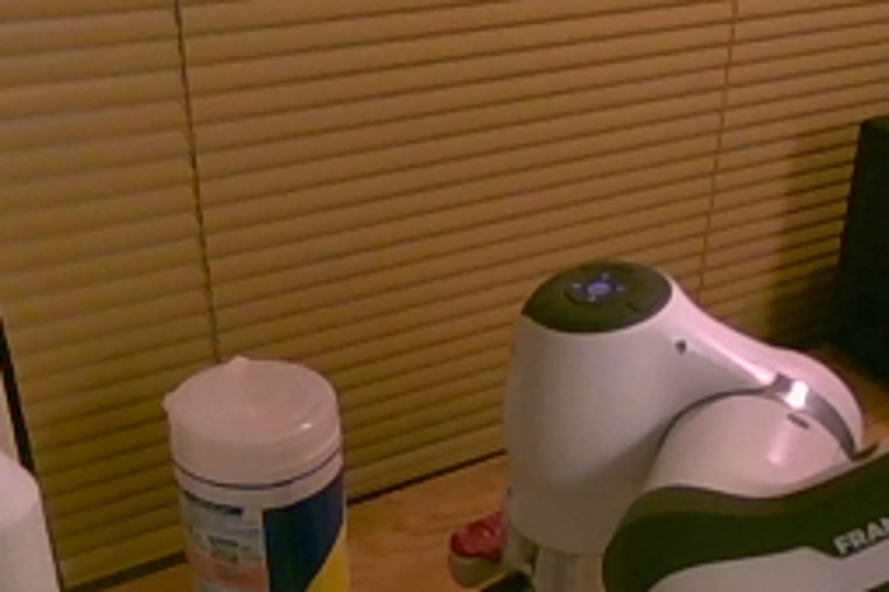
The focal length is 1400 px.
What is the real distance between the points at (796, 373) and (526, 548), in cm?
16.6
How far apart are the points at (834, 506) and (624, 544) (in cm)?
9.8
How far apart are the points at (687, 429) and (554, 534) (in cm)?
9.7
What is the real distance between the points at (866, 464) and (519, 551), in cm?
22.8
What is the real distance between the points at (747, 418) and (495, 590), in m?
0.173
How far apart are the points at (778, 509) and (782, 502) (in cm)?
0.4
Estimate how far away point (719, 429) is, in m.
0.637
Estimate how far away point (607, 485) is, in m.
0.677
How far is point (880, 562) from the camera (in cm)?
57.2
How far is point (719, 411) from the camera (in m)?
0.650
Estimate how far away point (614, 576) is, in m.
0.618
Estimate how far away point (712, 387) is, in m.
0.658
